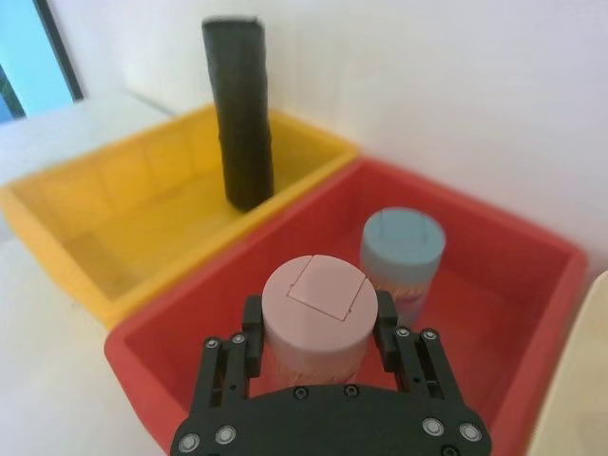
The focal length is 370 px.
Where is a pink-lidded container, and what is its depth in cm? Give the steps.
Location: (315, 315)
Edges: (264, 323), (376, 314)
Size in pixels = sqrt((376 - 264)^2 + (323 - 314)^2) = 112 px
Physical size: about 4.4 cm
Depth = focal length * physical size / size in pixels = 370 * 4.4 / 112 = 14.5 cm
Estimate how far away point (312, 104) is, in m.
0.350
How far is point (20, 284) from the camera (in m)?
0.301
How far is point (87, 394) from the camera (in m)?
0.238
